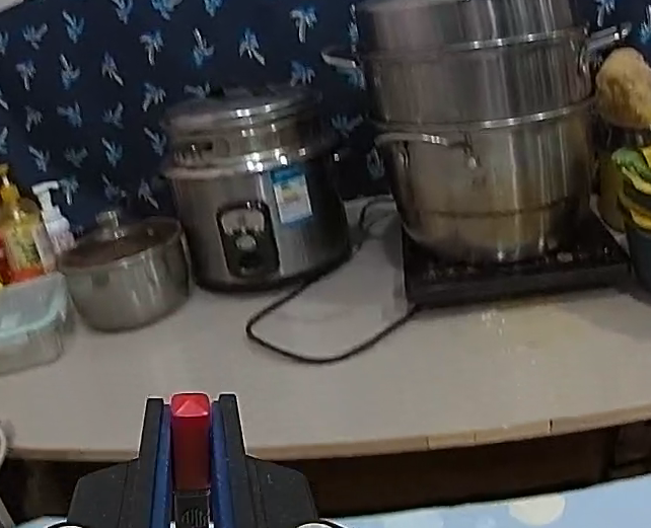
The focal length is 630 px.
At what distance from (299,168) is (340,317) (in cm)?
20.1

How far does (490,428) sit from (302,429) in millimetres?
178

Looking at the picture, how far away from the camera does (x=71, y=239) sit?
1096 mm

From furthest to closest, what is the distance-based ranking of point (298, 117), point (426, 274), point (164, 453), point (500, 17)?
point (298, 117), point (426, 274), point (500, 17), point (164, 453)

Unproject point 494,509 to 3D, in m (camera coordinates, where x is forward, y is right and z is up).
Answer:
(0.489, 0.149, -0.202)

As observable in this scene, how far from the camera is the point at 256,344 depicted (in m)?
0.753

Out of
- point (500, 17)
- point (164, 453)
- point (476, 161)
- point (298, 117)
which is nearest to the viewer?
point (164, 453)

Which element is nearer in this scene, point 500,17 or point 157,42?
point 500,17

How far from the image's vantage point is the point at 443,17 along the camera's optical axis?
617 mm

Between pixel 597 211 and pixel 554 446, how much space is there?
0.360m

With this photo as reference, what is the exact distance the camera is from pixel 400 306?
2.552 ft

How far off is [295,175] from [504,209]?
27.8 cm

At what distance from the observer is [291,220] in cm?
82.8

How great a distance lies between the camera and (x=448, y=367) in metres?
0.640

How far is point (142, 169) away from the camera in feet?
3.754

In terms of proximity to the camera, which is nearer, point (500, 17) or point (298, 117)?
point (500, 17)

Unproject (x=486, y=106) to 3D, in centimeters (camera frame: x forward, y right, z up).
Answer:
(64.2, 17.6, 16.4)

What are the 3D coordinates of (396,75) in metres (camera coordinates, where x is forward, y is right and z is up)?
(0.682, 0.085, 0.209)

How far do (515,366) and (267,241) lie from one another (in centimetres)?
36.7

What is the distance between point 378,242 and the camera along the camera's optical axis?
0.983 metres

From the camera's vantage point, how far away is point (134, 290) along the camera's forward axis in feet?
2.693

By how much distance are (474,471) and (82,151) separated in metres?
0.917
